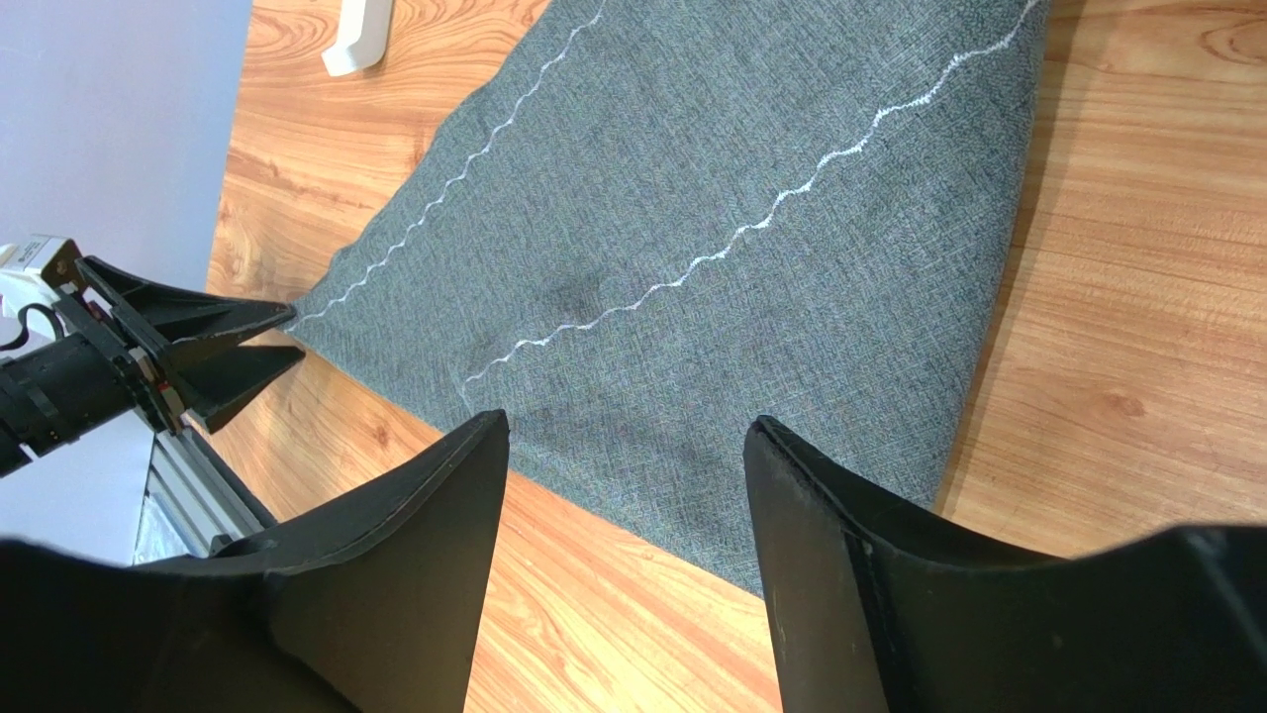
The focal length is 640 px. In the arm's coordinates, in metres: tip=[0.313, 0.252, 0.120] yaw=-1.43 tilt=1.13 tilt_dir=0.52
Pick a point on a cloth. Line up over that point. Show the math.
Cloth: pixel (684, 244)
Spot straight below the gripper: (805, 427)
Error right in the image ~ -0.048 m
Error up in the image ~ 0.075 m
Image right, in the arm's axes = (cos(yaw), sin(yaw)) = (cos(-1.43), sin(-1.43)) = (0.140, -0.990)
Image up, in the arm's axes = (-sin(yaw), cos(yaw)) = (0.990, 0.140)
Move = error right * image right + error up * image up = -0.048 * (0.140, -0.990) + 0.075 * (0.990, 0.140) = (0.068, 0.058) m
Goal = tip + move = (0.313, 0.252) + (0.068, 0.058) = (0.381, 0.310) m
Distance to move = sqrt(0.068**2 + 0.058**2) = 0.089 m
Already lined up (within 0.02 m)? 0.089 >= 0.02, so no
